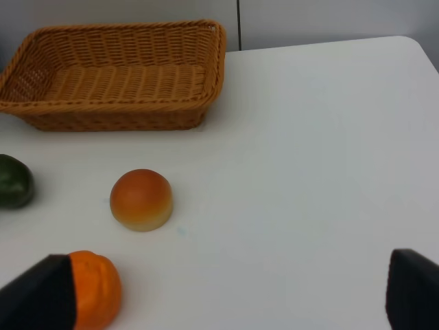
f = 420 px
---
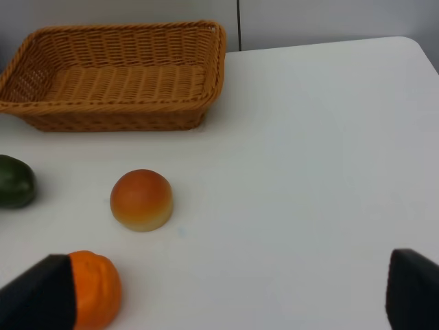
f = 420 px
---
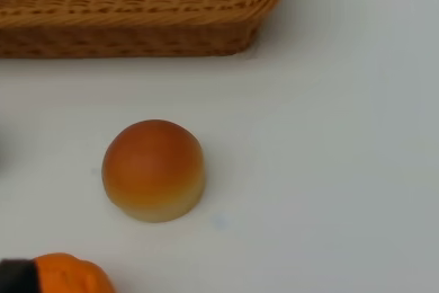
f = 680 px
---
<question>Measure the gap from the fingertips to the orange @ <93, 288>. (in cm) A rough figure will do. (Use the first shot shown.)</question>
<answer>26</answer>
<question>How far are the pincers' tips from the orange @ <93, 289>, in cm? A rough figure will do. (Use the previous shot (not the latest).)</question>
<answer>26</answer>
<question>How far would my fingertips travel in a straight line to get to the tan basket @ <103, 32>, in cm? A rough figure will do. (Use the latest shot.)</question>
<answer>44</answer>
